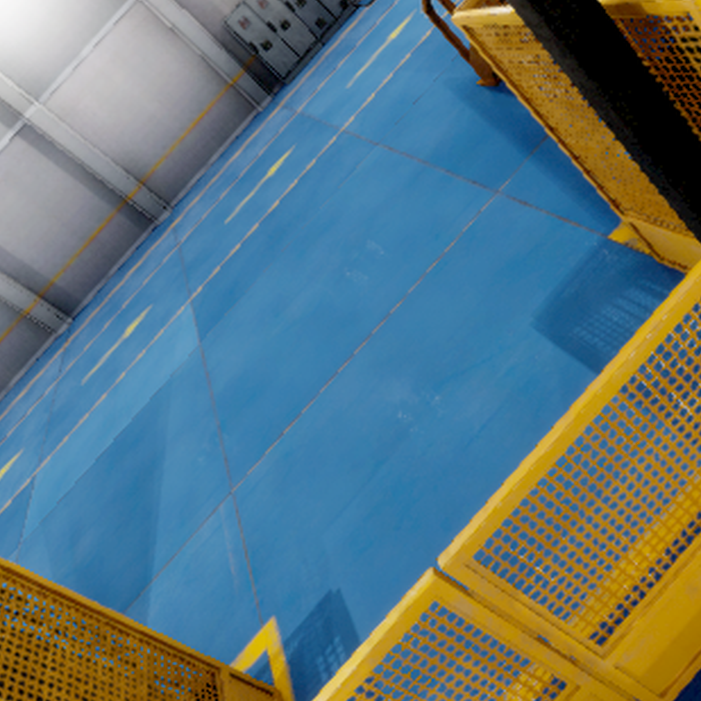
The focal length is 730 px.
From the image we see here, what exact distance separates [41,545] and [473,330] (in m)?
7.68

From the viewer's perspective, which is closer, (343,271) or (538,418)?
(538,418)

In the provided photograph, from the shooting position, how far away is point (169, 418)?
10.2 m

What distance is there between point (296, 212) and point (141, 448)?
4212 mm

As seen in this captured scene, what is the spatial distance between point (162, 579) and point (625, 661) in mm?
5412

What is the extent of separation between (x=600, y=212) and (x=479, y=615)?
153 inches

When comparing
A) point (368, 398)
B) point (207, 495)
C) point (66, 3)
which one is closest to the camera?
point (368, 398)

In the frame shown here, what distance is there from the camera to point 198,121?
747 inches

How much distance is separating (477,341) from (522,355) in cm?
59

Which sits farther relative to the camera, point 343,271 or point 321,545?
point 343,271

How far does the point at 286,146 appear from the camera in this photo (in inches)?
577

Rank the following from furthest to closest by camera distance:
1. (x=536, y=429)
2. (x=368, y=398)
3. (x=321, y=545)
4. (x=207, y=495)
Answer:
(x=207, y=495) → (x=368, y=398) → (x=321, y=545) → (x=536, y=429)

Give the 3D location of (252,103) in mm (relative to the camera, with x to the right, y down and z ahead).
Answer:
(-2562, -6684, 18986)

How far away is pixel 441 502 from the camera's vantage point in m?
5.18

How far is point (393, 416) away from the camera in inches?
245

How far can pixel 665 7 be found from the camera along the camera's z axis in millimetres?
2271

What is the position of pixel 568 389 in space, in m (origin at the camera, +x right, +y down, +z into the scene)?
(1.48, 0.24, 4.85)

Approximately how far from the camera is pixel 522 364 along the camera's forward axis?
17.5ft

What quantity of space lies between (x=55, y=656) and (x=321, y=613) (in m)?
1.90

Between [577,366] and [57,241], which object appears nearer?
[577,366]

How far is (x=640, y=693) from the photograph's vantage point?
3.24m

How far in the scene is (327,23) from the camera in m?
18.2

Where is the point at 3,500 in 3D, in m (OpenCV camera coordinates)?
(-6.15, 2.57, 13.91)
